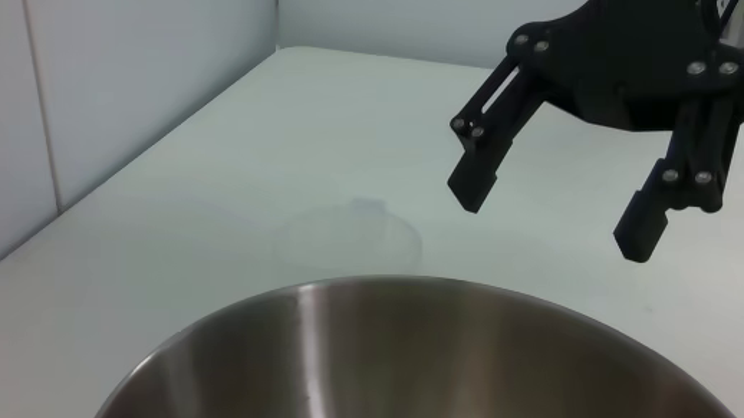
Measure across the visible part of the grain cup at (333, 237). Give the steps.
Physical size ≈ 9.2 cm
Edge pixels: (277, 240), (419, 233)
Size in pixels = sqrt((419 - 277)^2 + (240 - 233)^2) = 142 px
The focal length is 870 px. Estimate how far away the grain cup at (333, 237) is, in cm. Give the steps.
Distance = focal length * physical size / size in pixels = 870 * 9.2 / 142 = 56.4 cm
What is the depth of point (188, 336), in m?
0.34
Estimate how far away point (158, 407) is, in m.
0.33
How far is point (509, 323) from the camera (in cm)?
36.2
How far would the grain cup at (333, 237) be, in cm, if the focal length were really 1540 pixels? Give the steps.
Distance = focal length * physical size / size in pixels = 1540 * 9.2 / 142 = 99.8 cm
